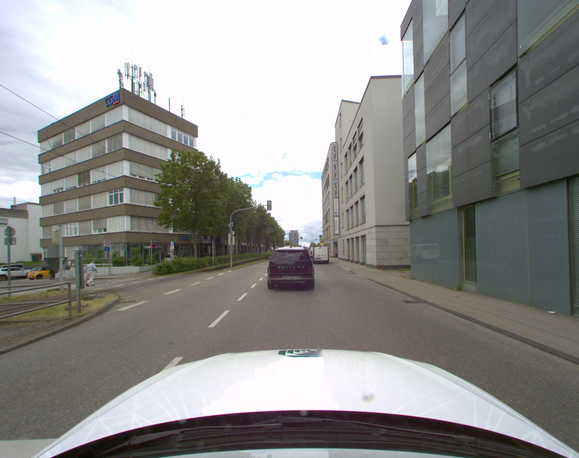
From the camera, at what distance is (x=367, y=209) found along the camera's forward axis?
22729 mm

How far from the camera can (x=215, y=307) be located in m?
7.46

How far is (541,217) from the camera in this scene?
20.4ft

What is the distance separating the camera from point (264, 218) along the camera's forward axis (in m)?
67.8

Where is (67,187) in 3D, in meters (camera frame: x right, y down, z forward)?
(-31.78, -5.73, 39.67)

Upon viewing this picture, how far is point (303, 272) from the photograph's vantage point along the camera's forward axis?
9.76 m

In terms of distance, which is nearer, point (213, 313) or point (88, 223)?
point (213, 313)

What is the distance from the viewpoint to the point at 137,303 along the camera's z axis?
28.5 ft

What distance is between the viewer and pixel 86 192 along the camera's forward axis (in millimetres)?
36928

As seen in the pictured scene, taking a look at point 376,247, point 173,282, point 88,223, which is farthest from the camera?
point 88,223

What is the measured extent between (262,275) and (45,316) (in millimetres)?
11489

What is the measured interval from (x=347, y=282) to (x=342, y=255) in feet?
81.9

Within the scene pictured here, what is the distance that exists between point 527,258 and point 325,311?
17.4 ft

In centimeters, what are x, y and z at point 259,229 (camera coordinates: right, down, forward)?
(-719, 21, 6527)

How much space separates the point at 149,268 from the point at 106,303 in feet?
70.8

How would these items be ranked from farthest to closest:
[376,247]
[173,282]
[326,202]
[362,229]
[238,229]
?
1. [326,202]
2. [238,229]
3. [362,229]
4. [376,247]
5. [173,282]

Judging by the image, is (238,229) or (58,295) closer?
(58,295)

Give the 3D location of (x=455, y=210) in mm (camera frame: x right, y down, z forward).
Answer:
(6181, -667, 9831)

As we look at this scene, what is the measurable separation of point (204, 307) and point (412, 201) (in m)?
11.3

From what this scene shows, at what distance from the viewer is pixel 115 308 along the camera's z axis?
7.88m

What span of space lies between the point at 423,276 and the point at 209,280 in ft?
38.0

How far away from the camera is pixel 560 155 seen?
567 cm

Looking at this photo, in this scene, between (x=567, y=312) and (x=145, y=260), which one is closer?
(x=567, y=312)
